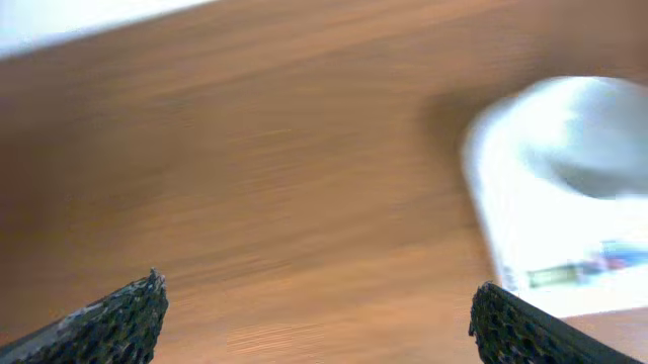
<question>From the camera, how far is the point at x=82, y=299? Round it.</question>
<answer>38 centimetres, roughly.</answer>
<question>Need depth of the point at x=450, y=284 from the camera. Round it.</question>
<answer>That's 34 centimetres.</answer>
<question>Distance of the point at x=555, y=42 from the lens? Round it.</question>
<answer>About 41 centimetres from the camera.</answer>
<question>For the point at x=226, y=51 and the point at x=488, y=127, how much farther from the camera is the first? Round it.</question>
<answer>My estimate is 12 centimetres.</answer>
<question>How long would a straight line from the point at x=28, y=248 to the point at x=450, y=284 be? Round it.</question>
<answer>The distance is about 50 centimetres.</answer>
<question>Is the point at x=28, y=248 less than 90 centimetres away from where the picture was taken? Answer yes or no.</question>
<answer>yes</answer>
